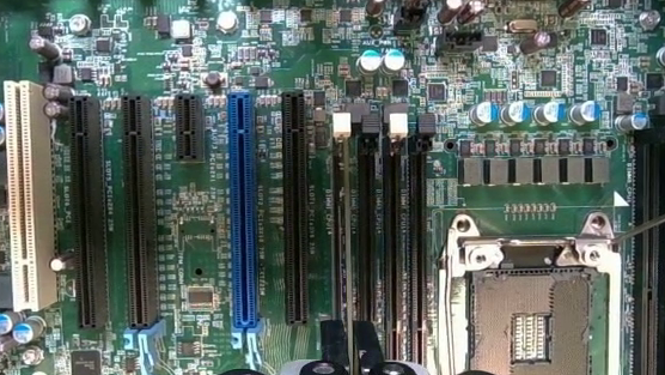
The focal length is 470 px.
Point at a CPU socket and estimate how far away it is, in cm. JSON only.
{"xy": [528, 328], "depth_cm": 19.2}
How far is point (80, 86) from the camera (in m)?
0.187
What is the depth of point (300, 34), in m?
0.188
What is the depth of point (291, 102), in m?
0.181
